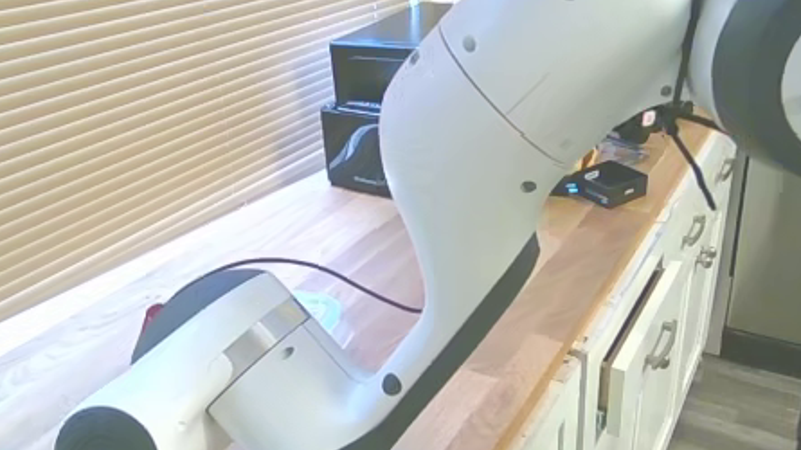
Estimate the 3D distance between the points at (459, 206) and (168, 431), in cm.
22.8
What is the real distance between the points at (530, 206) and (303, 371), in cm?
19.2
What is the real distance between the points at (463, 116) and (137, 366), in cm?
27.3
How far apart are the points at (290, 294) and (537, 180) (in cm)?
21.3
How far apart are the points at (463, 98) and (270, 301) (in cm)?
21.4
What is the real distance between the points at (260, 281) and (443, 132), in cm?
19.7
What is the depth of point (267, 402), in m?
0.46
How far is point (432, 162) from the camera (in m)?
0.36
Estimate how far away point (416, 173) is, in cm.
37.0
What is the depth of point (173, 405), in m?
0.44
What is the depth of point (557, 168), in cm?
37.2
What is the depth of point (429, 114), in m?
0.36
